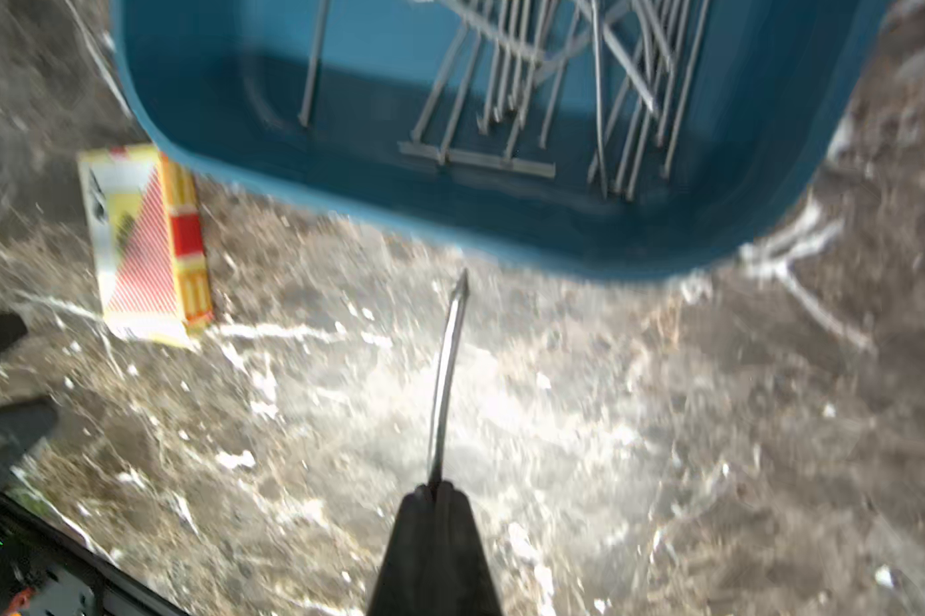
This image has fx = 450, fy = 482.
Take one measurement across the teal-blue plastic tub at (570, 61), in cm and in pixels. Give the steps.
True size ≈ 24.7 cm
Edge pixels: (118, 61), (864, 61)
Size in the image = 864 − 118 = 746 px
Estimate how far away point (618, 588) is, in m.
0.218
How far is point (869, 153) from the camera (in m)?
0.161
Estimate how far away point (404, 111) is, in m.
0.210
